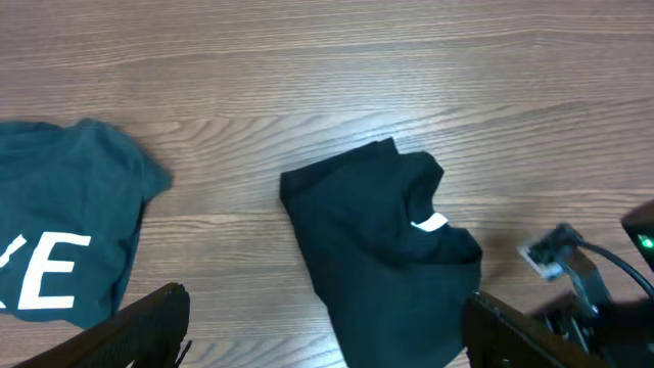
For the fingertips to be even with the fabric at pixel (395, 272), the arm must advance 23 centimetres.
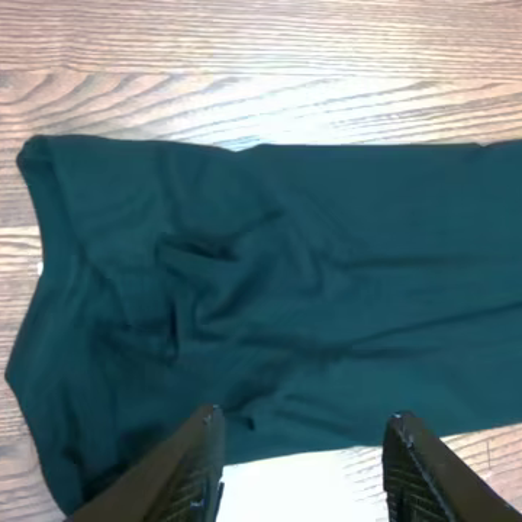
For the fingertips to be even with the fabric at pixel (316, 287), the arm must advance 28 centimetres.
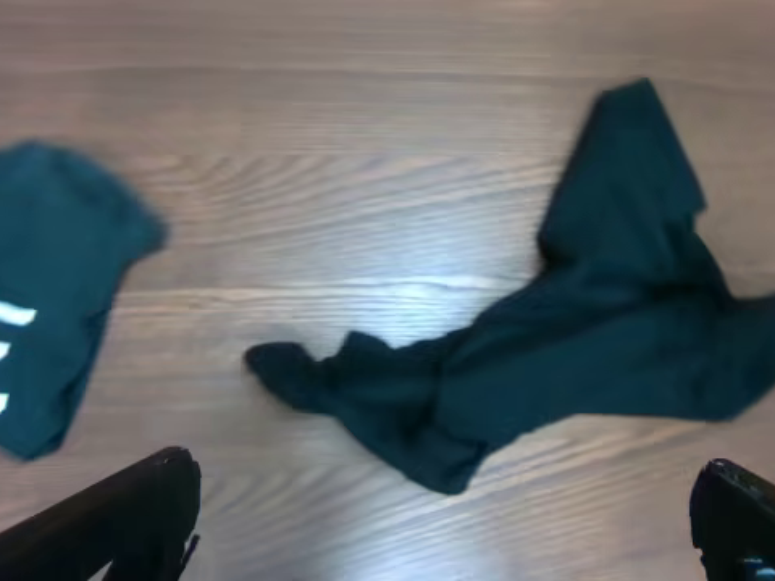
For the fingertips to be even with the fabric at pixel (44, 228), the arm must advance 31 centimetres.
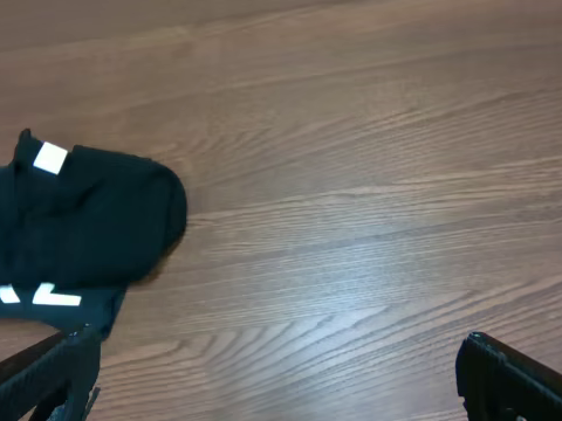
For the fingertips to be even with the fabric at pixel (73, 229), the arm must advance 32 centimetres.
